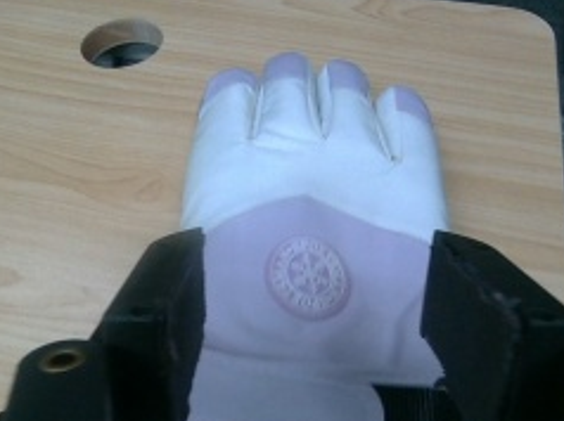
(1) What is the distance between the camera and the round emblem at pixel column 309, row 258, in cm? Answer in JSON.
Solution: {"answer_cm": 17.6}
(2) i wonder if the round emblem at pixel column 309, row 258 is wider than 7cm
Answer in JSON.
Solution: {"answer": false}
